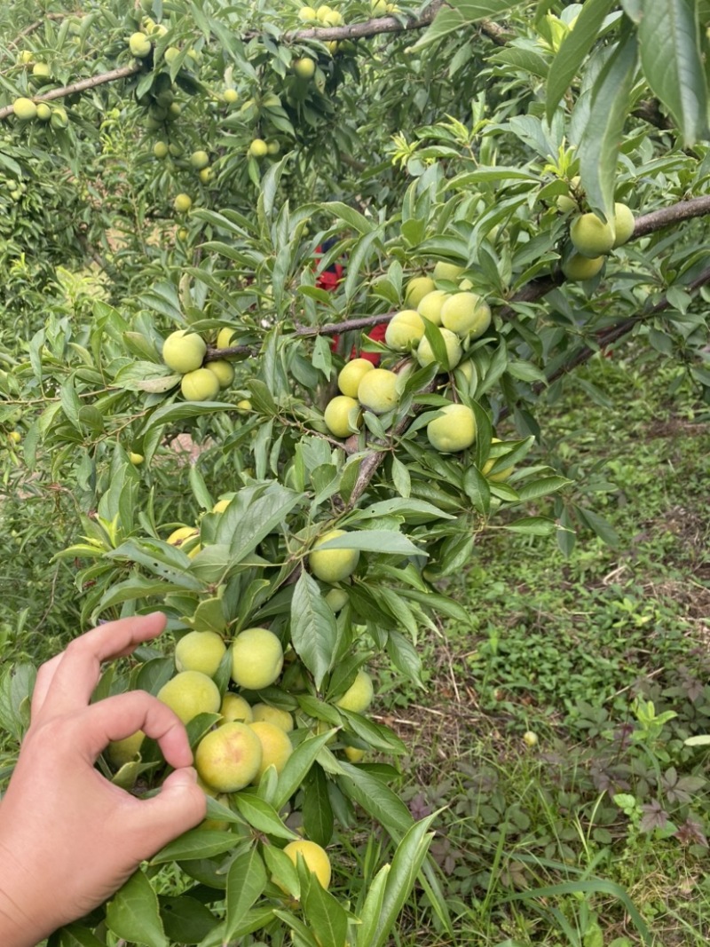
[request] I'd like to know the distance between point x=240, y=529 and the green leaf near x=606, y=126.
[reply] ~40.1 centimetres.
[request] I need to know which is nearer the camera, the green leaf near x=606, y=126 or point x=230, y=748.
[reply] The green leaf near x=606, y=126.
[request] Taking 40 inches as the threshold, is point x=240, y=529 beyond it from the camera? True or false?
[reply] False.
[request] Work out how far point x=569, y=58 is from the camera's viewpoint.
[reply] ~52.6 centimetres.
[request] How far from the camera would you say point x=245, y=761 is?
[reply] ~66.2 centimetres.
